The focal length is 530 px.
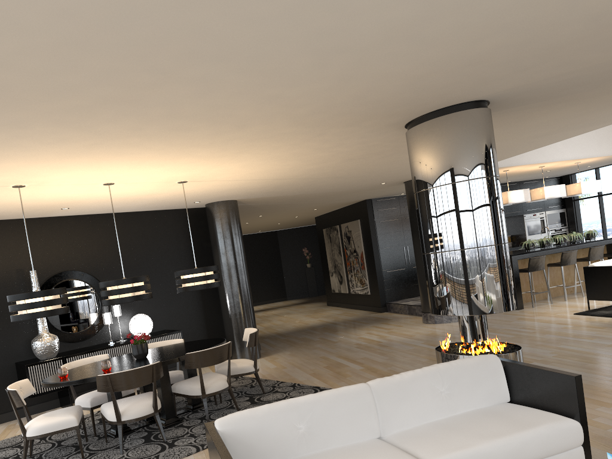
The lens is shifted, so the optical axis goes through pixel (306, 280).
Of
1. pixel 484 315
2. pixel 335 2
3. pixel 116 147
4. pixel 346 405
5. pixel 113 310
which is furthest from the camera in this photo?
pixel 113 310

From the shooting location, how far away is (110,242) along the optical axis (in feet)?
26.9

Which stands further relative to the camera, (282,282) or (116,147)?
(282,282)

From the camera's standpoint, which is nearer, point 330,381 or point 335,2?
point 335,2

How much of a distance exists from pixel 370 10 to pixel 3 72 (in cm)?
179

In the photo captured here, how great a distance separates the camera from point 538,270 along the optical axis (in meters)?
10.2

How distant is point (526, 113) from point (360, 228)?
772 cm

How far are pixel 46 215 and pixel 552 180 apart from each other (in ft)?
40.7

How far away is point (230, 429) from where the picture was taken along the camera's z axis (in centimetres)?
296

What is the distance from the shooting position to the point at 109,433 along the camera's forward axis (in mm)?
5732

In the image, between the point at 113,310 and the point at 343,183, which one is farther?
the point at 343,183

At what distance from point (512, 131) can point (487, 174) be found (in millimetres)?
2124

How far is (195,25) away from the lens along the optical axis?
7.81ft

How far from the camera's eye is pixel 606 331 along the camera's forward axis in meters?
7.20

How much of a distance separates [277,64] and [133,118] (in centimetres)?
119

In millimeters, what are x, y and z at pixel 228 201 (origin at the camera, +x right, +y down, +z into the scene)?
(-1294, -1309, 8818)

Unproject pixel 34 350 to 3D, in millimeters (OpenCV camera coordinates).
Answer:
(-3616, 940, 7039)

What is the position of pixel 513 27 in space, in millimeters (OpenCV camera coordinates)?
(1167, -1421, 2964)

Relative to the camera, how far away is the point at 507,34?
3061 mm

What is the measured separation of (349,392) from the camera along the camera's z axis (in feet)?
10.5

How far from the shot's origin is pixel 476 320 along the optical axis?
4.88m

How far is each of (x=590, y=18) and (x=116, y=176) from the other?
14.4 feet

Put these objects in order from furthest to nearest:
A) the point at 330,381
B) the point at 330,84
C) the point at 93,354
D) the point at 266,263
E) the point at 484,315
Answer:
the point at 266,263, the point at 93,354, the point at 330,381, the point at 484,315, the point at 330,84
